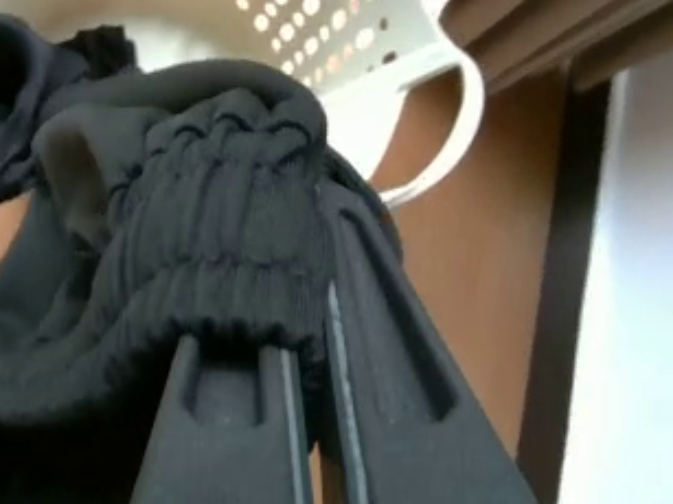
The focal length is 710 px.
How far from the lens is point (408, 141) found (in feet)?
3.18

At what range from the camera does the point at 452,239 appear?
0.99 metres

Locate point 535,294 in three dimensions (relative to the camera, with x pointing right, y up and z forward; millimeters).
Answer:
(269, -58, 1026)

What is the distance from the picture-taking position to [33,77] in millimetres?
490

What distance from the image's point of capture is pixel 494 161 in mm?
1007

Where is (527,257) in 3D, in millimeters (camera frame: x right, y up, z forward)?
(259, -7, 1029)

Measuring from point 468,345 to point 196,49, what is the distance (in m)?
0.53

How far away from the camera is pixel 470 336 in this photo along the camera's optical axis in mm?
988

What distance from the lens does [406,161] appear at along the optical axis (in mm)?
961

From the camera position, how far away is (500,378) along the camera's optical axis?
3.266ft

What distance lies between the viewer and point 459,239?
3.265 feet

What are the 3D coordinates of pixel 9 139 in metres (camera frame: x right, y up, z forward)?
(-0.226, 0.078, 0.464)

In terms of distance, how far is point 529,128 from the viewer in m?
1.03
